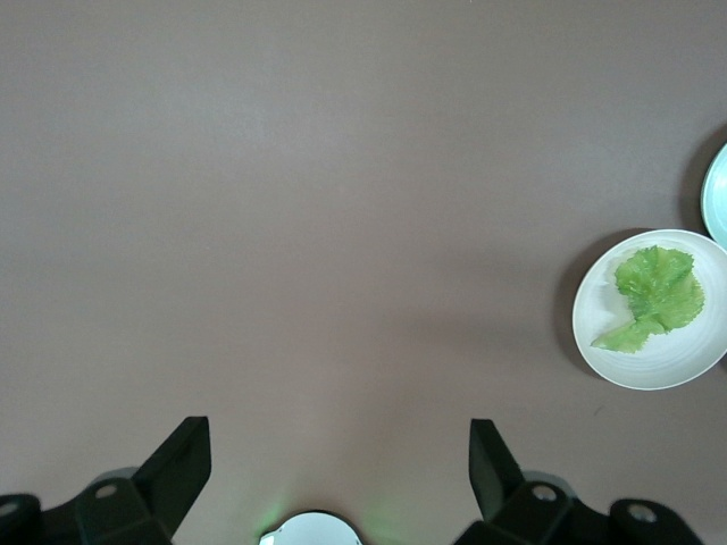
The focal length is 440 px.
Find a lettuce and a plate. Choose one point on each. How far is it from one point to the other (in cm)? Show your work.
Lettuce: at (660, 286), depth ≈ 58.1 cm
Plate: at (673, 358), depth ≈ 60.8 cm
Gap across the image ≈ 10.7 cm
Depth gap = 60.8 - 58.1 = 2.7 cm
Total distance = √(gap across the image² + depth gap²) = √(10.7² + 2.7²) = 11.0 cm
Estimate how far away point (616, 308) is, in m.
0.599
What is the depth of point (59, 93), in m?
0.584
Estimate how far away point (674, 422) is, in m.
0.645
